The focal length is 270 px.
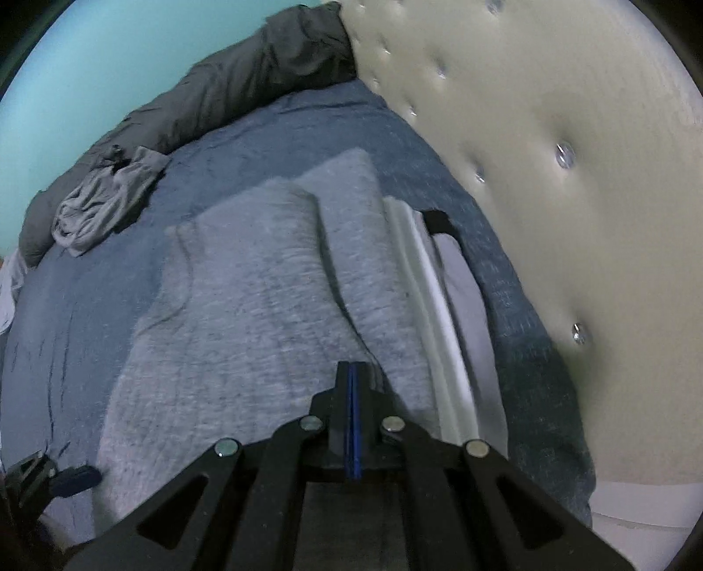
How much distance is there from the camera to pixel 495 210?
0.755 ft

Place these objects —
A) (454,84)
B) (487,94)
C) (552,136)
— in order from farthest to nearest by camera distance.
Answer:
(454,84), (487,94), (552,136)

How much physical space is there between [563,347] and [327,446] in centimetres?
20.6

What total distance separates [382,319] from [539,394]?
155 millimetres

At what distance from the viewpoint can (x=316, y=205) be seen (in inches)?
6.09

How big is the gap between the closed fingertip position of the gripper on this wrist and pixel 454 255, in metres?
0.109

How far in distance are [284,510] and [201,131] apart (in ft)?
2.772

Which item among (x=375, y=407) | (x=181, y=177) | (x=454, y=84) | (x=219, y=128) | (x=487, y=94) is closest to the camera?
(x=375, y=407)

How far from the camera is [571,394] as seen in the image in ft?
0.512

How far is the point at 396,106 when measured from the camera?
0.370 m

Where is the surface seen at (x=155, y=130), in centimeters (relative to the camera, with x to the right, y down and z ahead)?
(-58.4, -50.2, 50.8)

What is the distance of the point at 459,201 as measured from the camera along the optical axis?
26.3cm

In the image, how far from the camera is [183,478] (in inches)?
1.83

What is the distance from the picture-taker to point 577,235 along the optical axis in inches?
5.16

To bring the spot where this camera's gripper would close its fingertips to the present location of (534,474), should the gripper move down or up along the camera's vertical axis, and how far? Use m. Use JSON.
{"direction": "down", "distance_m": 0.092}

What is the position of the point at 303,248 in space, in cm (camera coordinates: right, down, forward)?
(-2.7, -2.8, 14.1)

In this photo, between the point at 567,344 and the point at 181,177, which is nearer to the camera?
the point at 567,344

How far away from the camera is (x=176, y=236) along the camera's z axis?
187 millimetres

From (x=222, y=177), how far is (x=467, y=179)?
1.409 ft

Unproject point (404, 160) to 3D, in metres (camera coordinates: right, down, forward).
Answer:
(0.065, -0.181, 0.311)

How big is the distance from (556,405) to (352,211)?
20.7 cm

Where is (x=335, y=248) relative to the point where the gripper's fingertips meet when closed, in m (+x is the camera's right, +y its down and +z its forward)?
(-0.011, -0.065, 0.014)

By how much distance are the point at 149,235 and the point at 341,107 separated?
461 millimetres

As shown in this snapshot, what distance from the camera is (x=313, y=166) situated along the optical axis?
0.365 m

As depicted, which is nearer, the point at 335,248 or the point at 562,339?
the point at 335,248

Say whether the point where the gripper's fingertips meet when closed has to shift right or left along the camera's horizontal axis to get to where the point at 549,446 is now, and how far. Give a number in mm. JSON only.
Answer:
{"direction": "right", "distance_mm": 147}

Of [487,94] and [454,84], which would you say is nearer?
[487,94]
